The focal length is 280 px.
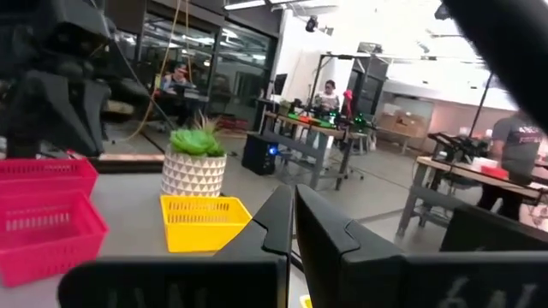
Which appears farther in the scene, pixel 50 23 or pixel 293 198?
pixel 50 23

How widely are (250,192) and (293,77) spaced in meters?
2.710

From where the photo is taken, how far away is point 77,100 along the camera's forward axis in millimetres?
256

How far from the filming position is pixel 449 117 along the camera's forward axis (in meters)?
4.286

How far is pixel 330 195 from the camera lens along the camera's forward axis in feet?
10.571

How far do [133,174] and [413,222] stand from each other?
9.571ft

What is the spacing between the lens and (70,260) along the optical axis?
34.6 centimetres

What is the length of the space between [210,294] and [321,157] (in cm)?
334.1

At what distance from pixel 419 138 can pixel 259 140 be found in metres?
2.700

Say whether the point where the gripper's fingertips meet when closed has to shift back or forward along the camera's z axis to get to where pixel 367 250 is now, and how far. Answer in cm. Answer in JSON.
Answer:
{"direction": "back", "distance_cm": 4.9}

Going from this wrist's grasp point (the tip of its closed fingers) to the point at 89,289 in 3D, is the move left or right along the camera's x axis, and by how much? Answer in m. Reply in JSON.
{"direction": "left", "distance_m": 0.033}

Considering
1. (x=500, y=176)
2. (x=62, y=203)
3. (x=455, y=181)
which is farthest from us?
(x=455, y=181)

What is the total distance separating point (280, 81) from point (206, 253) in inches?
154.02

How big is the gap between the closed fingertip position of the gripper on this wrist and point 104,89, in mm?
268

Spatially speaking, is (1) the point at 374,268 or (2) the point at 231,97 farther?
(2) the point at 231,97

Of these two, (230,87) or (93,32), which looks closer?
(93,32)

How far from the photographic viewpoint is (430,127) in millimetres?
4426

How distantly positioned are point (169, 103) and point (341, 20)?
309.7 cm

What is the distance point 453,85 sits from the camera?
4211 mm

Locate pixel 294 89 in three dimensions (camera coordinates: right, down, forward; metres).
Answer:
(0.365, -1.047, 4.702)

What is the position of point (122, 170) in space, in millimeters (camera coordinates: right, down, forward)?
(-381, 49, 704)

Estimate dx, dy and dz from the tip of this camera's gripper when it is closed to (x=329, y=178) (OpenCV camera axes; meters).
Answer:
(0.755, 0.345, 3.652)

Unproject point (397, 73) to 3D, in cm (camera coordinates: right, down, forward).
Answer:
(205.7, -128.6, 454.7)

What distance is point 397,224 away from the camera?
276.6 centimetres

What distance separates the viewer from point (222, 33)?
15.025 feet

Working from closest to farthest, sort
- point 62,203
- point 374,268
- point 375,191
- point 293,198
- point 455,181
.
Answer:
1. point 374,268
2. point 293,198
3. point 62,203
4. point 455,181
5. point 375,191

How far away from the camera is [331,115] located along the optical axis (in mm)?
3601
